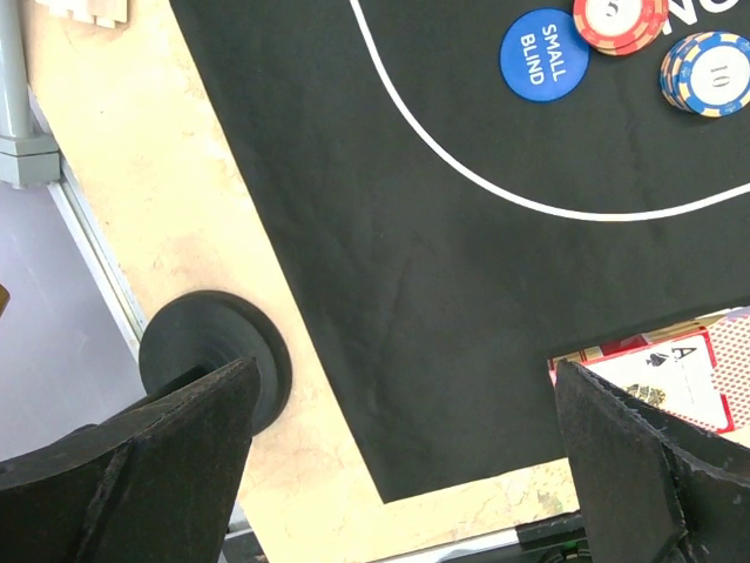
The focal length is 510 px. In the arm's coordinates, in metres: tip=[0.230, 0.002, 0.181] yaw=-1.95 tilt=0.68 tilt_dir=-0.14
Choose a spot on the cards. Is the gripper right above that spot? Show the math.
Cards: pixel (749, 364)
Spot straight below the gripper: (469, 276)
Offset right in the picture ≈ 0.160 m
Offset up in the picture ≈ -0.043 m
Picture right, in the arm's axes = (cos(yaw), sin(yaw)) = (cos(-1.95), sin(-1.95)) = (-0.370, -0.929)
Picture up, in the arm's axes = (-sin(yaw), cos(yaw)) = (0.929, -0.370)
Move = offset right × picture right + offset up × picture up = 0.160 × (-0.370, -0.929) + (-0.043) × (0.929, -0.370) = (-0.099, -0.133) m
Target = tip + move = (0.230, 0.002) + (-0.099, -0.133) = (0.131, -0.131) m
Distance to move = √((-0.099)² + (-0.133)²) = 0.166 m
Lined up (within 0.02 m)? 0.166 ≥ 0.02, so no
